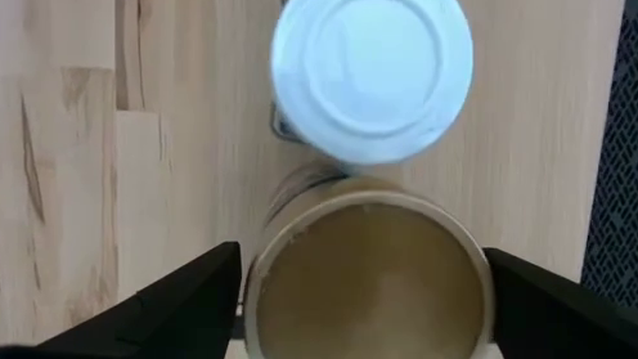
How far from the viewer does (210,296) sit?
82mm

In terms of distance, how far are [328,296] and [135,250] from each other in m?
0.297

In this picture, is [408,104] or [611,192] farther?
[611,192]

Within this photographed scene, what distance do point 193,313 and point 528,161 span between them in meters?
0.189

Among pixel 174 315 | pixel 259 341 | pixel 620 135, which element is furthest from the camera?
pixel 620 135

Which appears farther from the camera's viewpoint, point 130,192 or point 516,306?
point 130,192

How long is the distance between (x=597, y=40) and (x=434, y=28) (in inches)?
6.46

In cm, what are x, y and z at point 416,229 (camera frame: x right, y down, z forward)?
(2.2, 1.1, 9.3)

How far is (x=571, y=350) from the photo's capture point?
0.071 m

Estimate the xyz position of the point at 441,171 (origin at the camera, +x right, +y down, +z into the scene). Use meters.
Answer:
(0.061, -0.004, 0.206)

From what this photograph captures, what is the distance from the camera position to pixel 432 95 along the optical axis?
93mm

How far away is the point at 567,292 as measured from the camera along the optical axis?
3.05 inches

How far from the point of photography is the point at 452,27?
93mm

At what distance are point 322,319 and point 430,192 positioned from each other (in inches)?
5.08

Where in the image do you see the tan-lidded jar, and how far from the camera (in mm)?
[368, 295], 92 mm

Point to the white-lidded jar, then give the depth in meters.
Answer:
[373, 57], 0.092 meters

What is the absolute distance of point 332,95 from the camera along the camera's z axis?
0.092 m

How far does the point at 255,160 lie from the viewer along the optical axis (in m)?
0.344

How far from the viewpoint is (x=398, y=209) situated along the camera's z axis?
9.2 cm
